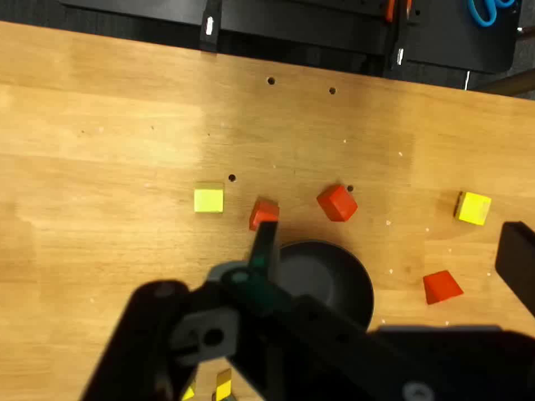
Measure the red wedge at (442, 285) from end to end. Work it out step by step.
Physical size: about 4.7 cm
Opposite edges: (424, 291), (456, 281)
Size in the image = sqrt((456 - 424)^2 + (291 - 281)^2) = 34 px
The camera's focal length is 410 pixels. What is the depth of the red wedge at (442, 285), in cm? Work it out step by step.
Depth = focal length * physical size / size in the image = 410 * 4.7 / 34 = 56.7 cm
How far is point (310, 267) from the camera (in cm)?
55.9
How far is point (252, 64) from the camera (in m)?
0.511
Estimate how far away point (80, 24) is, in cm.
115.9
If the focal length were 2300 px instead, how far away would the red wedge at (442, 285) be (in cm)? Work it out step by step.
Depth = focal length * physical size / size in the image = 2300 * 4.7 / 34 = 317.9 cm
